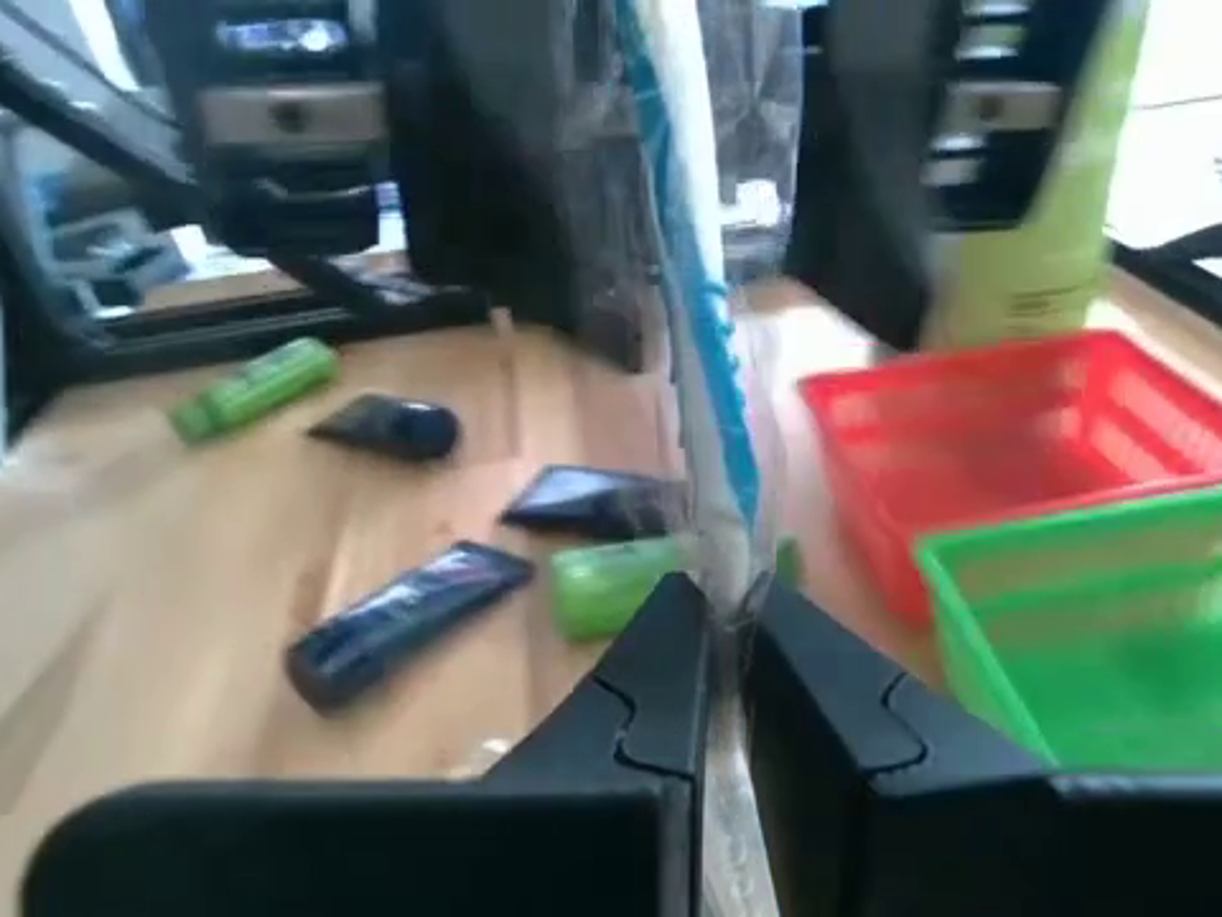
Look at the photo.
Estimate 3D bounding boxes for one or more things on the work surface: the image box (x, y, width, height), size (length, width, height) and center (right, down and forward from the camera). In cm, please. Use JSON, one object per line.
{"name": "black tube", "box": [285, 543, 247, 168], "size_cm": [9.8, 2.9, 2.6], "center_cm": [-7.8, 6.1, 32.8]}

